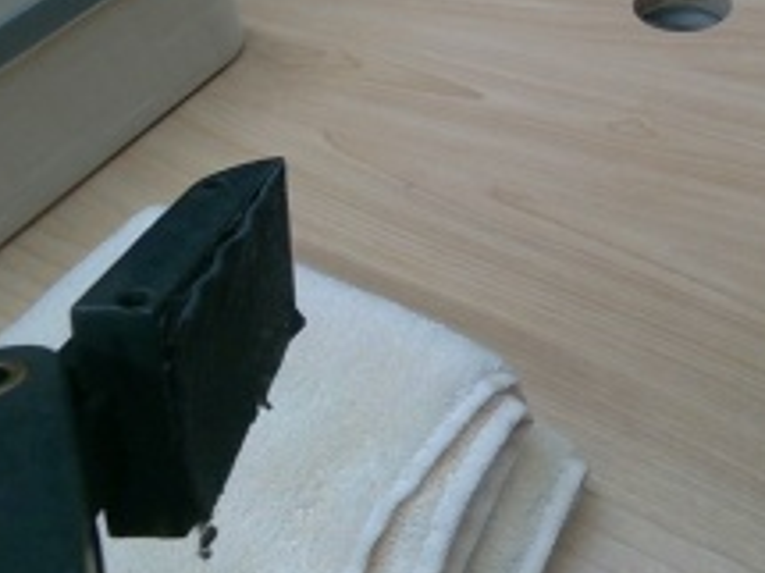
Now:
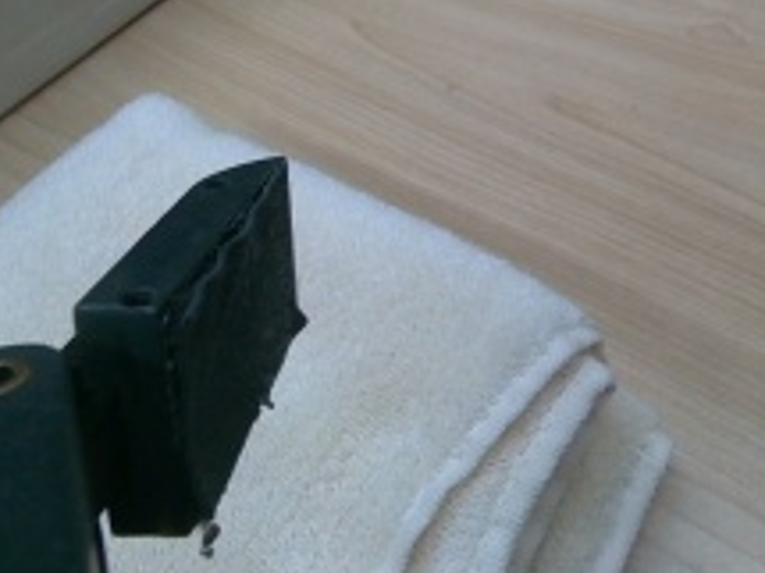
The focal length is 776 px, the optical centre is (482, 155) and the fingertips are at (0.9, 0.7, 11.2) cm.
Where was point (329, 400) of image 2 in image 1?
[304, 442]
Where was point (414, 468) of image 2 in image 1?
[371, 490]
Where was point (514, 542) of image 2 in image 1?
[449, 541]
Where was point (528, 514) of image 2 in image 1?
[460, 519]
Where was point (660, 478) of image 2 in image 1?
[575, 496]
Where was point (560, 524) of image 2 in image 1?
[491, 534]
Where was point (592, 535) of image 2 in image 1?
[519, 542]
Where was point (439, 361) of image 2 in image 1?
[389, 405]
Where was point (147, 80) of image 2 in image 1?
[149, 192]
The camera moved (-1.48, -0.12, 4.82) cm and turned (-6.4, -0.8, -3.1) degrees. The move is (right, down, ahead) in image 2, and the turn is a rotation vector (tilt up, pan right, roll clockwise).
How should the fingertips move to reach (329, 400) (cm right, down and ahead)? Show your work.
In image 1: (304, 442)
Lens distortion: small
Corrected for the turn = (304, 442) rotated by (6.4, 0.8, 3.1) degrees = (309, 337)
Shift in y = 337 - 400 = -63 px
Pixels from centre = 337 - 155 = 182 px
Depth = (focal length × move down - pixels from centre × move ahead) / shift = (776 × (-0.12) - 182 × 4.82) / (-63) = (-93.12 - 877.24) / (-63) = -970.36 / (-63) = 15.4 cm
Right of the camera = (x - centre x) × depth / focal length = (329 - 482) × 15.4 / 776 = -3.0 cm
Down from the camera = (y - centre y) × depth / focal length = (400 - 155) × 15.4 / 776 = 4.9 cm
Offset = (right, down, depth) - fingertips = (-3.0, 4.9, 15.4) - (0.9, 0.7, 11.2) = (-3.9, 4.2, 4.2) cm
Between the fingers? no
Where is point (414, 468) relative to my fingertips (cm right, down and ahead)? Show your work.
In image 1: (371, 490)
Lens distortion: small
Corrected for the turn = (371, 490) rotated by (6.4, 0.8, 3.1) degrees = (371, 385)
Shift in y = 385 - 468 = -83 px
Pixels from centre = 385 - 155 = 230 px
Depth = (focal length × move down - pixels from centre × move ahead) / shift = (776 × (-0.12) - 230 × 4.82) / (-83) = (-93.12 - 1108.6) / (-83) = -1201.72 / (-83) = 14.5 cm
Right of the camera = (x - centre x) × depth / focal length = (414 - 482) × 14.5 / 776 = -1.3 cm
Down from the camera = (y - centre y) × depth / focal length = (468 - 155) × 14.5 / 776 = 5.8 cm
Offset = (right, down, depth) - fingertips = (-1.3, 5.8, 14.5) - (0.9, 0.7, 11.2) = (-2.2, 5.1, 3.3) cm
Between the fingers? no
